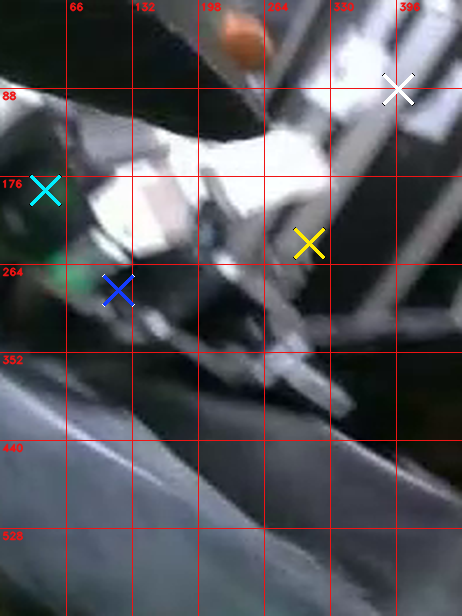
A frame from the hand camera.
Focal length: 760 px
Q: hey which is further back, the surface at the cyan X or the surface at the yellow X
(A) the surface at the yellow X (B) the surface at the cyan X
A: A
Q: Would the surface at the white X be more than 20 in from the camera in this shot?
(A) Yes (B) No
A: A
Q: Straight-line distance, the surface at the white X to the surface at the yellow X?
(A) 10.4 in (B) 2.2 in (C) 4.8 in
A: A
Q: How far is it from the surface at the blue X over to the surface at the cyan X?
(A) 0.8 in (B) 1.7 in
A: B
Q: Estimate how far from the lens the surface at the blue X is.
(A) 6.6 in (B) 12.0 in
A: B
